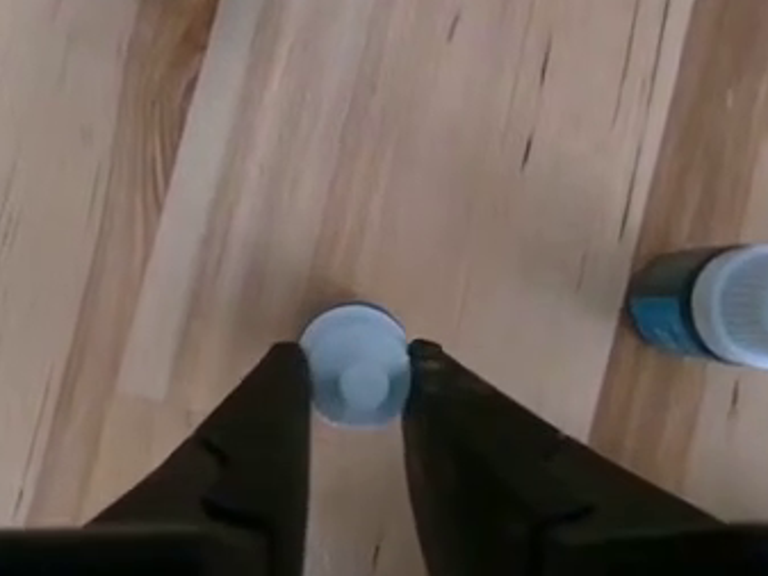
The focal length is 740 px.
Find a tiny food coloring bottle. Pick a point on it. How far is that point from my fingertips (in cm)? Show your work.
Where the fingertips would meet: at (361, 371), depth ≈ 10.9 cm
Tiny food coloring bottle: at (352, 363), depth ≈ 9.2 cm
Ahead = object depth - fingertip depth = 9.2 - 10.9 = -1.7 cm
Right of the fingertips ≈ -0.3 cm
Down from the fingertips ≈ -0.4 cm
Distance = √(ahead² + right² + down²) = √((-1.7)² + (-0.3)² + (-0.4)²) = 1.8 cm
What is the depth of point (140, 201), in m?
0.141
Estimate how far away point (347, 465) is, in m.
0.136
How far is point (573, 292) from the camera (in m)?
0.136
